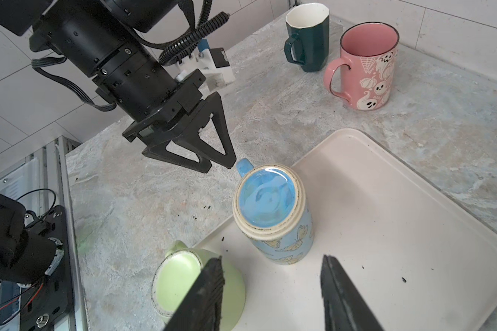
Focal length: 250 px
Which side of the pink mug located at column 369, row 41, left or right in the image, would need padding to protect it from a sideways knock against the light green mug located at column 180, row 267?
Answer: left
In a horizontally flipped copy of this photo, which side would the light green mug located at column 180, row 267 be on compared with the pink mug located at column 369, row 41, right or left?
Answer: right
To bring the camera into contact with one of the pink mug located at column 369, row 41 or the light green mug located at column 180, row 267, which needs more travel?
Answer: the pink mug
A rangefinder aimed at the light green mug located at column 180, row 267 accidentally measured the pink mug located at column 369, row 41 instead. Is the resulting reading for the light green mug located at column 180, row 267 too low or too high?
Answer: too high
